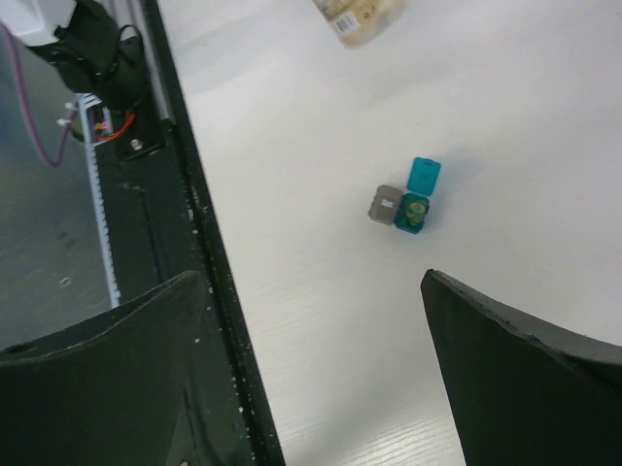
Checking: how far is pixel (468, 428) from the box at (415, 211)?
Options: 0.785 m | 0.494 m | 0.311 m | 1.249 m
0.311 m
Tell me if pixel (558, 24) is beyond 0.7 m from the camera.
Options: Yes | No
No
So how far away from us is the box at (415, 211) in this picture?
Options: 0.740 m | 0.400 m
0.400 m
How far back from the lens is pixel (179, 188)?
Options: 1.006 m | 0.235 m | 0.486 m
0.486 m
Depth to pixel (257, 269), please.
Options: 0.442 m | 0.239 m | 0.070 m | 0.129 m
0.442 m
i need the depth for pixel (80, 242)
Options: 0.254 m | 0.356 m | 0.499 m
0.499 m
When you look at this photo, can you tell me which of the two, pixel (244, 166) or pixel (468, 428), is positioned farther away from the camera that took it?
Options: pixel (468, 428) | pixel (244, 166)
pixel (244, 166)
